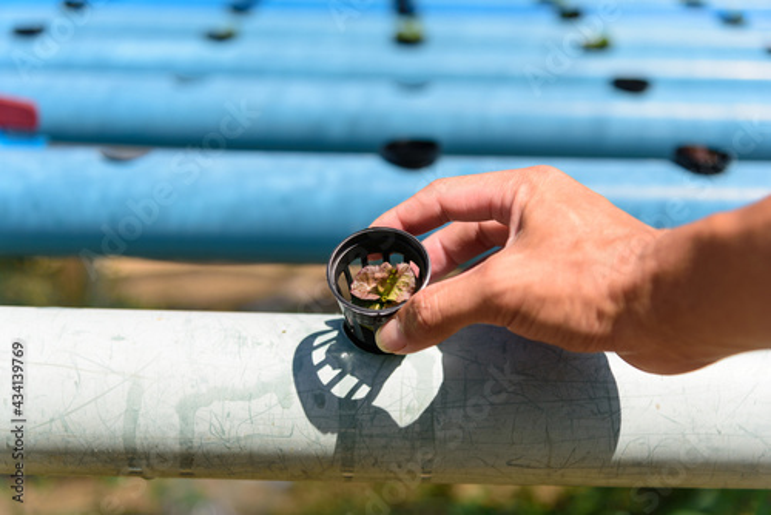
Can I get the width of the black plastic net pot seen at (364, 256)? Answer in centimetres. Format: JSON Answer: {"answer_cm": 5}
